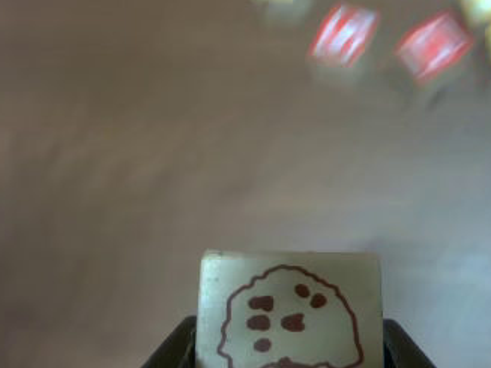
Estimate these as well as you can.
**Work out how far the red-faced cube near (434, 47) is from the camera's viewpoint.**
28.5 cm.

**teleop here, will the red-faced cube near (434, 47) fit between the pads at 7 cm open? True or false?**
True.

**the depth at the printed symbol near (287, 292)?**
8.4 cm.

